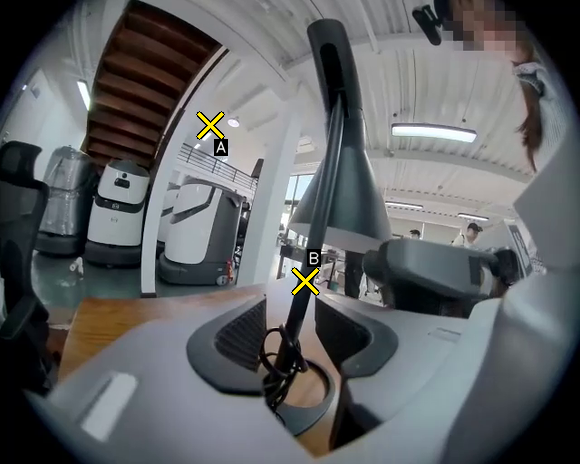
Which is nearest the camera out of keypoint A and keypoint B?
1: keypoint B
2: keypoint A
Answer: 1: keypoint B
